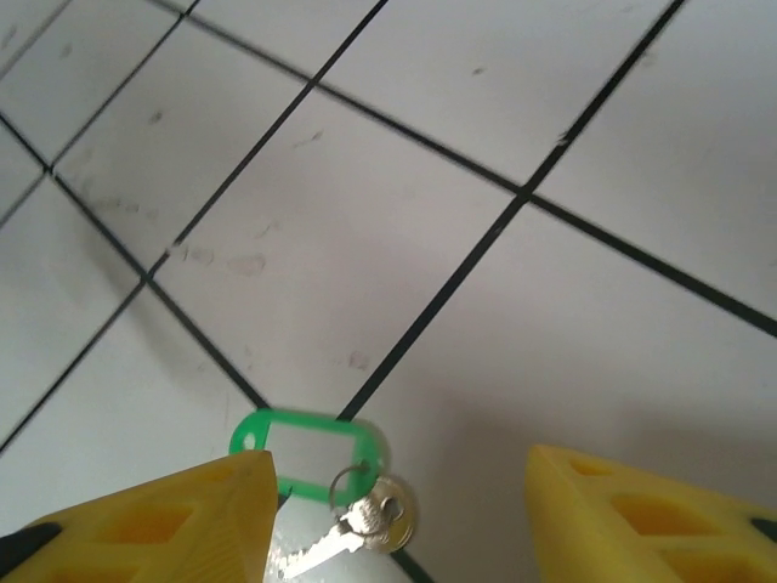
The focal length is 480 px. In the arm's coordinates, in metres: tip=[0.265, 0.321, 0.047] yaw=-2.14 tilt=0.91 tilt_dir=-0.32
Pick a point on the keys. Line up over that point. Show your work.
Keys: at (319, 452)
Going straight down, the gripper lands at: (441, 481)
Offset right in the picture ≈ -0.035 m
Offset up in the picture ≈ 0.008 m
Picture right, in the arm's axes = (cos(yaw), sin(yaw)) = (cos(-2.14), sin(-2.14)) = (-0.539, -0.842)
Picture up, in the arm's axes = (-sin(yaw), cos(yaw)) = (0.842, -0.539)
Move = offset right × picture right + offset up × picture up = -0.035 × (-0.539, -0.842) + 0.008 × (0.842, -0.539) = (0.026, 0.025) m
Goal = tip + move = (0.265, 0.321) + (0.026, 0.025) = (0.291, 0.346) m
Distance to move = √(0.026² + 0.025²) = 0.036 m
Lined up before the move (within 0.02 m)? 0.036 ≥ 0.02, so no
